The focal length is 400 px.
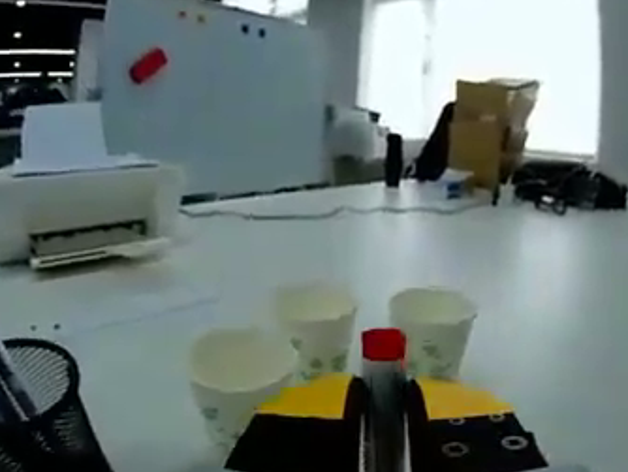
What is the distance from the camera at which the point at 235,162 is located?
126.1cm

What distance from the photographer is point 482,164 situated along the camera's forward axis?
1.450m

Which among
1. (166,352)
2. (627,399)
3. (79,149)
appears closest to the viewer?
(627,399)

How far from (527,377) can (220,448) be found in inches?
10.82

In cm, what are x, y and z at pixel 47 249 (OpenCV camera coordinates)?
(-48.5, 3.7, 59.9)

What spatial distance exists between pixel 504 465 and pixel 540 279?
59.4 centimetres

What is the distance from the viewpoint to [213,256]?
0.690 meters

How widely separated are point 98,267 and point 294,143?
0.962m

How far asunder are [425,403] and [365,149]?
7.988ft

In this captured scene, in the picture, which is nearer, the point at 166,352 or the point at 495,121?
the point at 166,352

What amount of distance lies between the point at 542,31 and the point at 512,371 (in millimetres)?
2281

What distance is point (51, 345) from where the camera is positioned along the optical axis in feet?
0.638

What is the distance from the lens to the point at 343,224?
0.929 meters

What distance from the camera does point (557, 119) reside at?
1.883 meters

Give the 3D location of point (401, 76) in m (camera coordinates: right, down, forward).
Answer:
(0.620, -1.162, 2.671)

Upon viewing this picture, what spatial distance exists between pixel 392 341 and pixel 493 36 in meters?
2.561

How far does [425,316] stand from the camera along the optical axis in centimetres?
31.4

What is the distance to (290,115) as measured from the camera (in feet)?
4.537

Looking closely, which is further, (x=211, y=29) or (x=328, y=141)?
(x=328, y=141)

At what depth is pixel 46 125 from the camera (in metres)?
0.778

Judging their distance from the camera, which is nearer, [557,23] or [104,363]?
[104,363]

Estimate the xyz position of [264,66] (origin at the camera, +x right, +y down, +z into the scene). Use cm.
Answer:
(-18.2, -56.3, 124.9)

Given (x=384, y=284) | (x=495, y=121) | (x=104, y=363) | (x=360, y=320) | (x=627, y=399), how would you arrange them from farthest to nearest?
(x=495, y=121), (x=384, y=284), (x=360, y=320), (x=104, y=363), (x=627, y=399)
